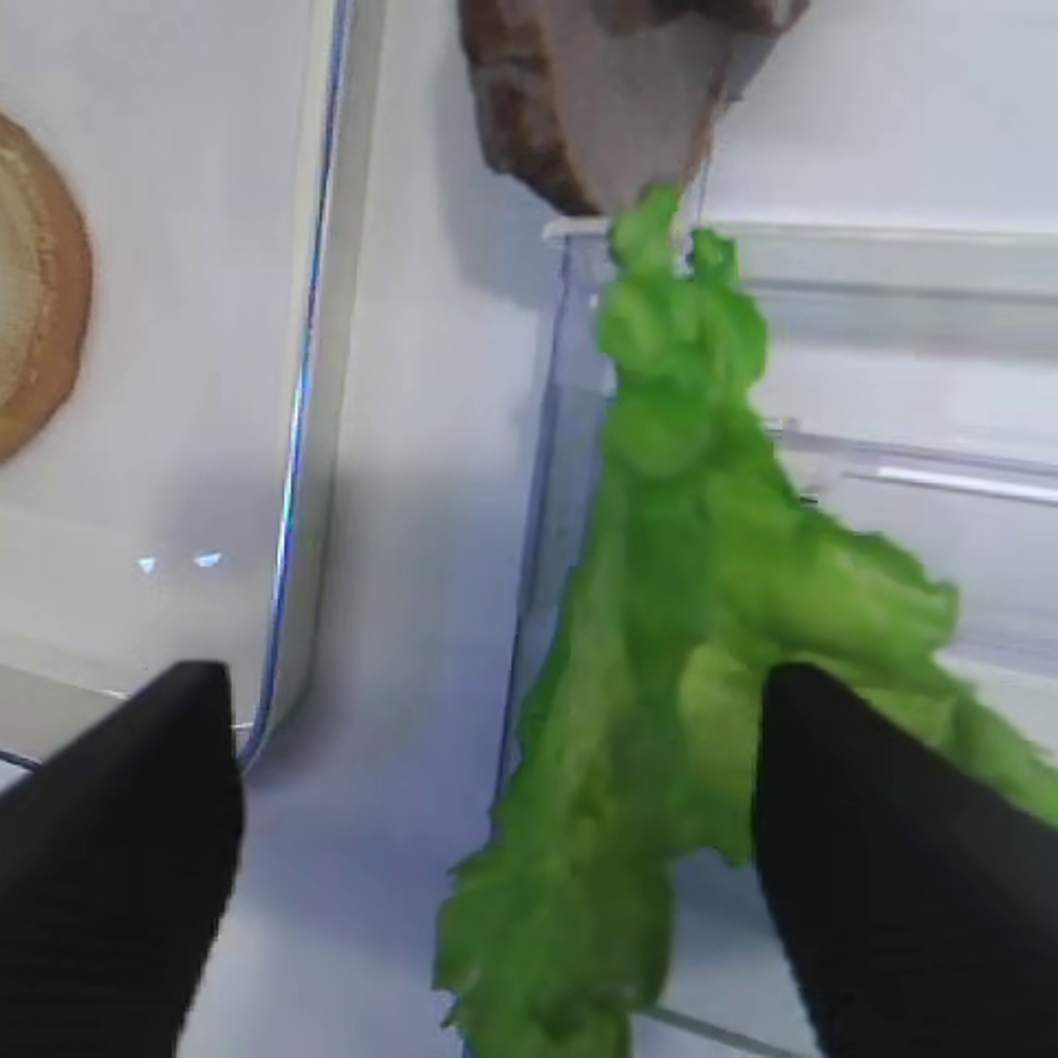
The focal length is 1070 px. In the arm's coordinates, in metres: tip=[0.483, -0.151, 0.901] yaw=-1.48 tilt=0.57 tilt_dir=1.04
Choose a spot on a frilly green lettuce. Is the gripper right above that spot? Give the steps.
Frilly green lettuce: pixel (699, 574)
Where the gripper would land: (554, 690)
Error right in the picture ≈ 0.021 m
Error up in the picture ≈ 0.017 m
Picture right, in the arm's axes = (cos(yaw), sin(yaw)) = (cos(-1.48), sin(-1.48)) = (0.091, -0.996)
Picture up, in the arm's axes = (-sin(yaw), cos(yaw)) = (0.996, 0.091)
Move = error right * picture right + error up * picture up = 0.021 * (0.091, -0.996) + 0.017 * (0.996, 0.091) = (0.019, -0.019) m
Target = tip + move = (0.483, -0.151) + (0.019, -0.019) = (0.502, -0.170) m
Distance to move = sqrt(0.019^2 + (-0.019)^2) = 0.027 m
Lined up (within 0.02 m)? 0.027 >= 0.02, so no
